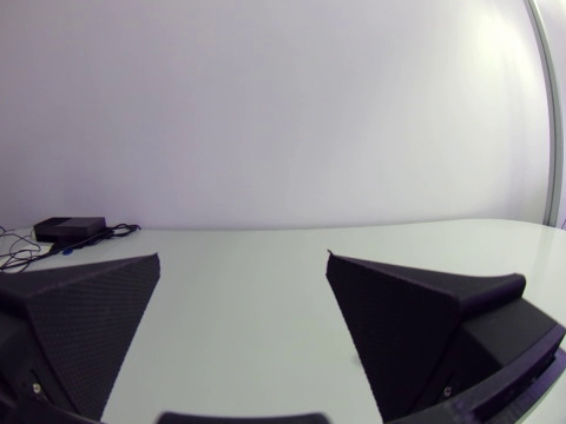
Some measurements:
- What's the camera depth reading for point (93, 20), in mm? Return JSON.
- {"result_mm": 567}
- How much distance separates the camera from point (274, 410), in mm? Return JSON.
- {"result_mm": 218}
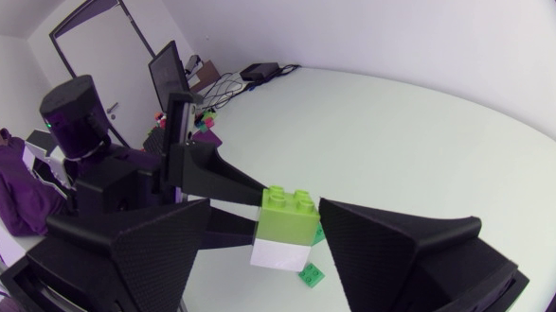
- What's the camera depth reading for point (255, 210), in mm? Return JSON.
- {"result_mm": 484}
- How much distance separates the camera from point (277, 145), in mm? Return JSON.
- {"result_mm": 628}
